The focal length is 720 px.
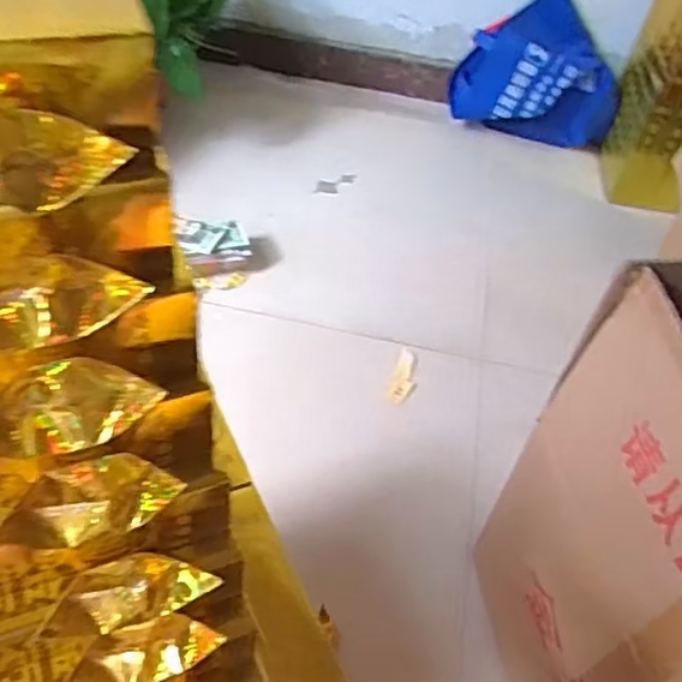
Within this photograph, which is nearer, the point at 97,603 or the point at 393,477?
the point at 97,603

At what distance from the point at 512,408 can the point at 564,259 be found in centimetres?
58.0

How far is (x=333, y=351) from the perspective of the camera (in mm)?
1157

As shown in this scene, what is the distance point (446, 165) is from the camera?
5.457ft

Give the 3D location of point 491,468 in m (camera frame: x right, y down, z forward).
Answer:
(0.207, 0.176, 0.992)

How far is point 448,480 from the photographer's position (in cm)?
100.6

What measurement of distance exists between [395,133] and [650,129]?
1.760 ft

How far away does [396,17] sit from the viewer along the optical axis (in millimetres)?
1643

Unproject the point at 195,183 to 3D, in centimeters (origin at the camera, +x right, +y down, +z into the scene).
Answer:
(-29.5, -31.9, 146.1)

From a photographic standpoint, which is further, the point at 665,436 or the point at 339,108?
the point at 339,108

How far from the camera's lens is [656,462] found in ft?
1.776

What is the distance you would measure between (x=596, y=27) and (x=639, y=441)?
4.569ft

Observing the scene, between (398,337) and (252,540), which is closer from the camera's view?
(252,540)

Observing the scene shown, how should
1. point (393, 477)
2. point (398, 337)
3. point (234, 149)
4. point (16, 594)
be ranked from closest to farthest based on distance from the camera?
point (16, 594)
point (393, 477)
point (398, 337)
point (234, 149)

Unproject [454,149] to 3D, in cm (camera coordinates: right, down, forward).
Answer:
(25.6, -43.2, 165.8)

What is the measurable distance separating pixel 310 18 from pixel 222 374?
3.122 feet

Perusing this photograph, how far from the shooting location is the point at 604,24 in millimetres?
1648

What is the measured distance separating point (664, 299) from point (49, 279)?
0.456 meters

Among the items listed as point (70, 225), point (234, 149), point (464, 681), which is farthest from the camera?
point (234, 149)

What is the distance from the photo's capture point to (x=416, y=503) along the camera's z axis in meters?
1.007

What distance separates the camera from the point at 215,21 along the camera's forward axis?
1615 mm

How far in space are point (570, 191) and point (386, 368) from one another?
2.386 ft

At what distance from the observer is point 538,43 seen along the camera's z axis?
1.502m
